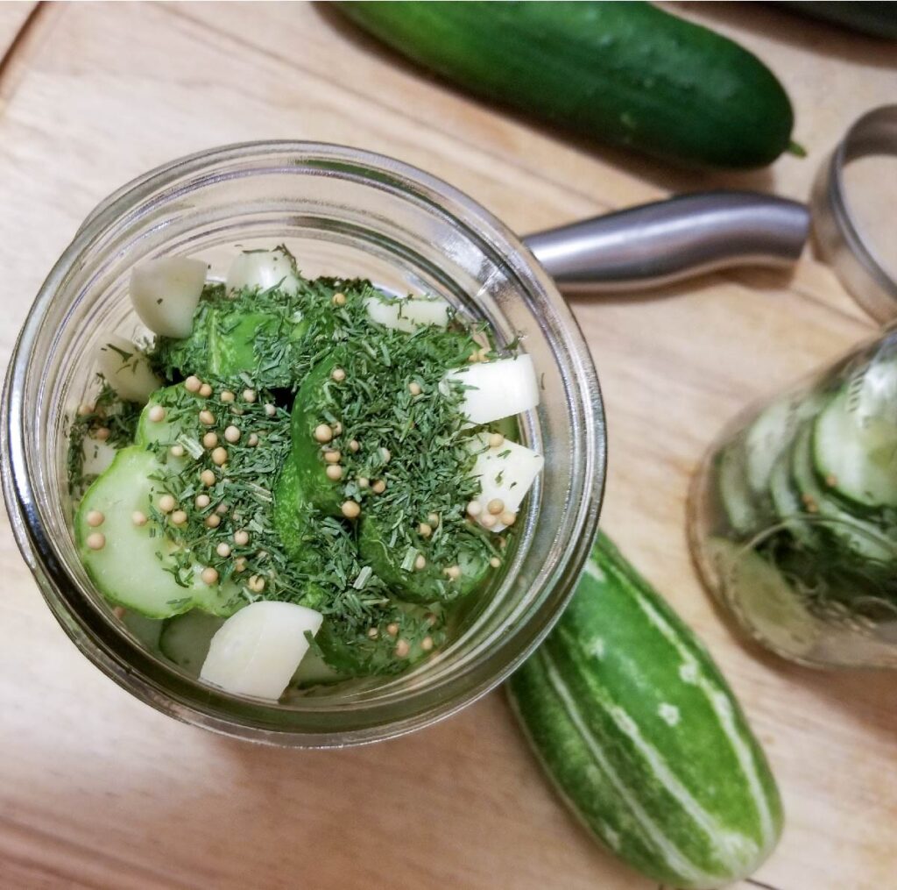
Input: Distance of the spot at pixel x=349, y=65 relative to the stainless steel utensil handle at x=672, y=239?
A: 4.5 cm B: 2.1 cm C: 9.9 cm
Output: C: 9.9 cm
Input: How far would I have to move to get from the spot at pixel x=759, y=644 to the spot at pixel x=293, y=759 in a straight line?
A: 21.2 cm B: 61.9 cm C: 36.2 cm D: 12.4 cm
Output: D: 12.4 cm
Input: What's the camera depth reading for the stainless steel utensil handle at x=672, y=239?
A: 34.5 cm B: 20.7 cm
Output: A: 34.5 cm
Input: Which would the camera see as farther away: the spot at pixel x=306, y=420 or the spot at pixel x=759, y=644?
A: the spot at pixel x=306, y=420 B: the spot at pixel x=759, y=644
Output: B: the spot at pixel x=759, y=644
